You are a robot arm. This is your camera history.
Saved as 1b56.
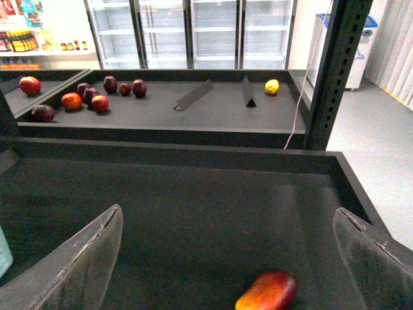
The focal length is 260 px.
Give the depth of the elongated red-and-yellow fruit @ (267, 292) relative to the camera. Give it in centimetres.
approx. 43.2 cm
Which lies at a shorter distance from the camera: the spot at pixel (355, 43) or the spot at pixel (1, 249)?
the spot at pixel (1, 249)
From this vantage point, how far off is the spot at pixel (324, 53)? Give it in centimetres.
approx. 66.4 cm
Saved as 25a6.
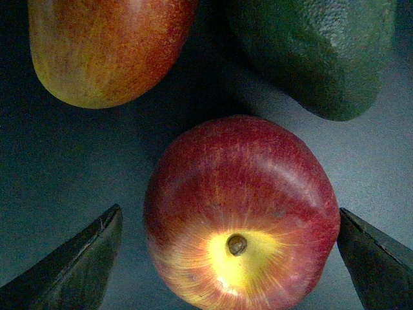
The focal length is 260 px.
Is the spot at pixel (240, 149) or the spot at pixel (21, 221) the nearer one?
the spot at pixel (240, 149)
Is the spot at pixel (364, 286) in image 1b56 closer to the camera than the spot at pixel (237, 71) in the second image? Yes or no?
yes
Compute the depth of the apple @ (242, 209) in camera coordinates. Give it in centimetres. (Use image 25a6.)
approx. 7.9 cm
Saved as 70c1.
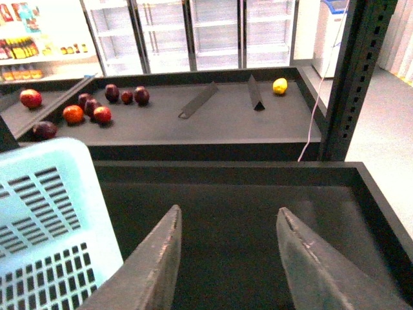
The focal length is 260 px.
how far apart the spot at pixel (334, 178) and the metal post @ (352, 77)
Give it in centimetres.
approx. 27.1 cm
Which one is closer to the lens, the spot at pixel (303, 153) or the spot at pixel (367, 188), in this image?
the spot at pixel (367, 188)
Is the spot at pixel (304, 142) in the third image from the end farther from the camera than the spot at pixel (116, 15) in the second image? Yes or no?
yes
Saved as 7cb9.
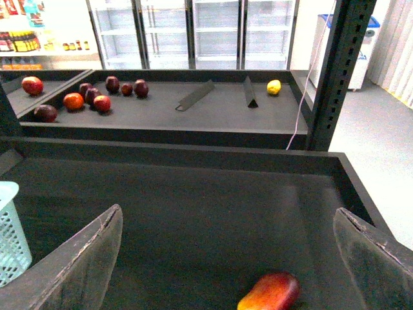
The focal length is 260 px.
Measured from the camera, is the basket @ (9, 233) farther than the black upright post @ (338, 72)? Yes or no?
no
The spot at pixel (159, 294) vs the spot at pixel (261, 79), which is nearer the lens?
the spot at pixel (159, 294)
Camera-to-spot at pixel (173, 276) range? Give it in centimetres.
approx. 51.2 cm
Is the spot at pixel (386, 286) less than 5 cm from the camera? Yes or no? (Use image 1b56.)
no
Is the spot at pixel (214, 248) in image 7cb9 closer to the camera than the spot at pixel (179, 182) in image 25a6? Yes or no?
no
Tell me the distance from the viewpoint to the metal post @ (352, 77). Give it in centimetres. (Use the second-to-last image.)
approx. 59.0 cm
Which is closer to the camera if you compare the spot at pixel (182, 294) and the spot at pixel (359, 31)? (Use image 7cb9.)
the spot at pixel (182, 294)
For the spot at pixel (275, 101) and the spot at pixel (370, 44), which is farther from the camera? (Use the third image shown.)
the spot at pixel (275, 101)
